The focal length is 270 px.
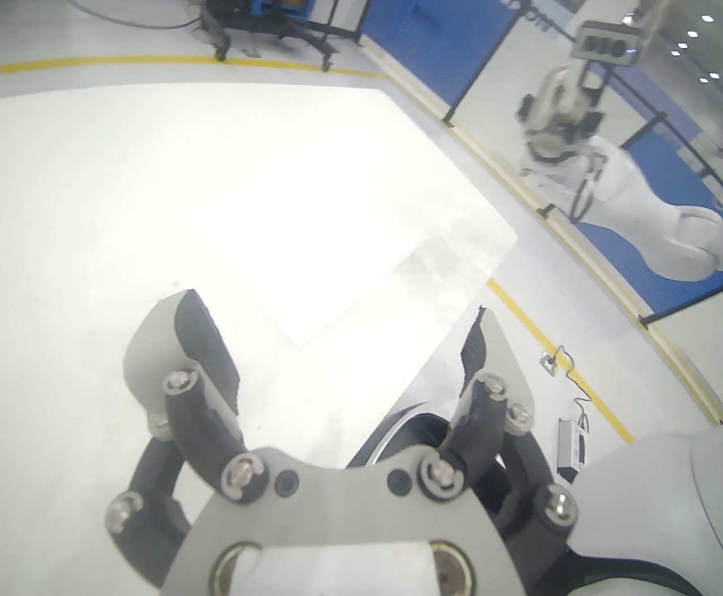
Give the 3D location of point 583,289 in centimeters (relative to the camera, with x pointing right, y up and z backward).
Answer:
(210.2, 7.7, -235.0)

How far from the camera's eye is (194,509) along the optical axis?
0.202m

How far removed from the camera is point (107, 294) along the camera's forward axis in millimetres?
242

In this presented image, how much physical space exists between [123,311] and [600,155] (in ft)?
1.939

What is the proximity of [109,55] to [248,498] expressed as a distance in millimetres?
2294

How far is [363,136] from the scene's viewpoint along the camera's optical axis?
0.609 meters

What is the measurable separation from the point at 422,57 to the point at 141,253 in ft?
12.576

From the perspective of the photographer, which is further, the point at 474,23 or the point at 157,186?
the point at 474,23

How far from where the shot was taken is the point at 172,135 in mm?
365

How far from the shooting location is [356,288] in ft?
1.252

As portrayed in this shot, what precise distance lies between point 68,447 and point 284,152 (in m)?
0.461

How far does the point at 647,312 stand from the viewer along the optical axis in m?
2.529

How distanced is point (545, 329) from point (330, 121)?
6.070 feet

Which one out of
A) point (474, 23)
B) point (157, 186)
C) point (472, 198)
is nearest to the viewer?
point (157, 186)

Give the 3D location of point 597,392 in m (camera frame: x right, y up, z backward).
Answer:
(1.571, -0.604, -1.627)

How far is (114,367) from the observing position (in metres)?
0.220

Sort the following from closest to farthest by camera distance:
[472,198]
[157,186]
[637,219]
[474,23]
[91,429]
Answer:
[91,429], [157,186], [637,219], [472,198], [474,23]

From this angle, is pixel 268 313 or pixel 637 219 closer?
pixel 268 313

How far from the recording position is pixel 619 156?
36.9 cm

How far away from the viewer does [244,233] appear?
341 millimetres

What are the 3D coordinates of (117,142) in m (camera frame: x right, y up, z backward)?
(-0.296, 0.197, -0.321)

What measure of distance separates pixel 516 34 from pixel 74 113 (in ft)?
11.403

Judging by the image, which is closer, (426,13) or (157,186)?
(157,186)
